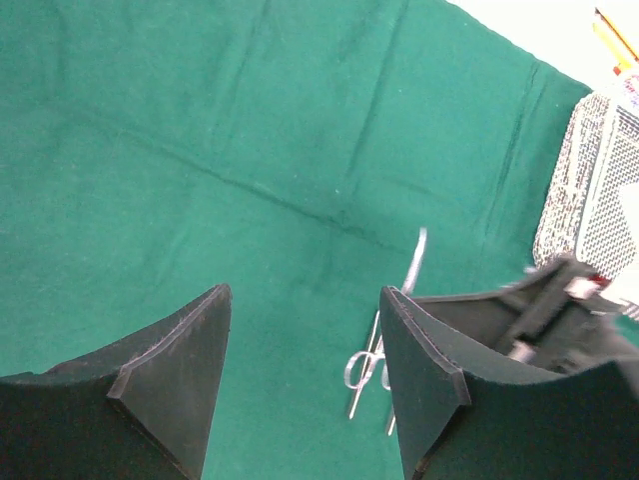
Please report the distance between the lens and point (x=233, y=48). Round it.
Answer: 0.38 meters
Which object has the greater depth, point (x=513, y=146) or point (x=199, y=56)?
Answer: point (x=513, y=146)
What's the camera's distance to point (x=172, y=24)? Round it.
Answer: 0.36 meters
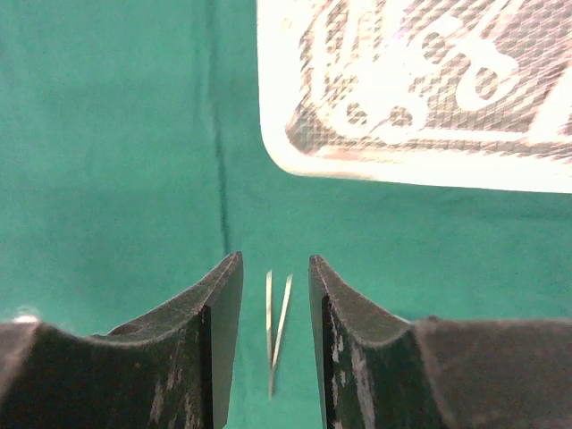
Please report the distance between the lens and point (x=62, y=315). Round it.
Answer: 0.35 meters
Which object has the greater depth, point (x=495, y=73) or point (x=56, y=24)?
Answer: point (x=56, y=24)
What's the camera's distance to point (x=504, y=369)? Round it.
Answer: 0.03 meters
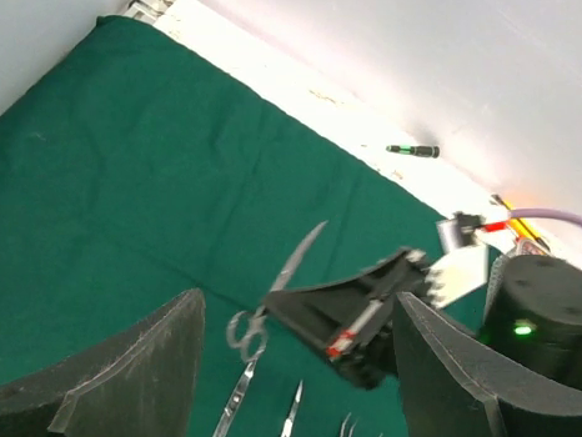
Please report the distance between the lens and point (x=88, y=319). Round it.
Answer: 0.47 meters
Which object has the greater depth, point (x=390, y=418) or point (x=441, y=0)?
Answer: point (x=441, y=0)
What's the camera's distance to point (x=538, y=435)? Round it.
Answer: 0.05 meters
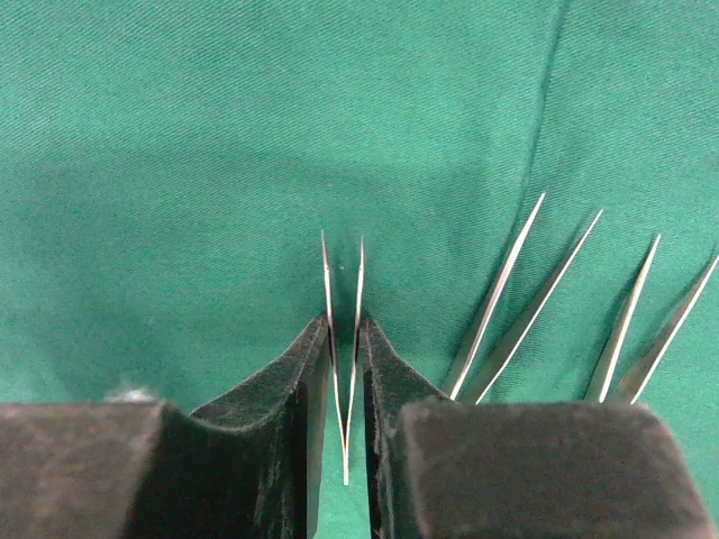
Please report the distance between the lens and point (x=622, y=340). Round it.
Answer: 0.13 meters
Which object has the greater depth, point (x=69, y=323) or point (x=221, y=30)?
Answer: point (x=69, y=323)
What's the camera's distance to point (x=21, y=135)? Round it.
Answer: 0.13 meters
